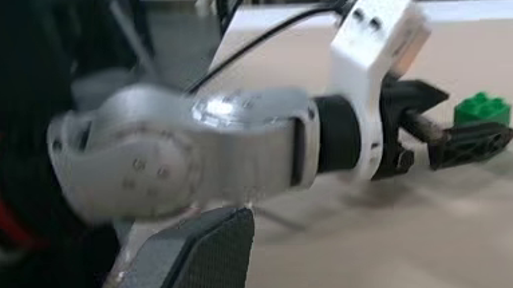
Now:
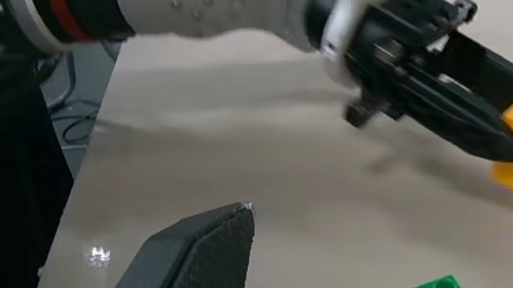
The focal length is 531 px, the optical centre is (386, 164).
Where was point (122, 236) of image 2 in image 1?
out of view
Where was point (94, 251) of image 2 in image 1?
out of view
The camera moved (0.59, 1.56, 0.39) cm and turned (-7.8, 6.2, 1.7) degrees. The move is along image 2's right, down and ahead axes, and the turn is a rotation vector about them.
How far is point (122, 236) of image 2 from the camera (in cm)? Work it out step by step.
Match in image 1: out of view, so can't triangulate
Estimated depth ≈ 26.7 cm
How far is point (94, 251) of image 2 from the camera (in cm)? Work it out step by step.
Match in image 1: out of view, so can't triangulate
Estimated depth ≈ 26.0 cm
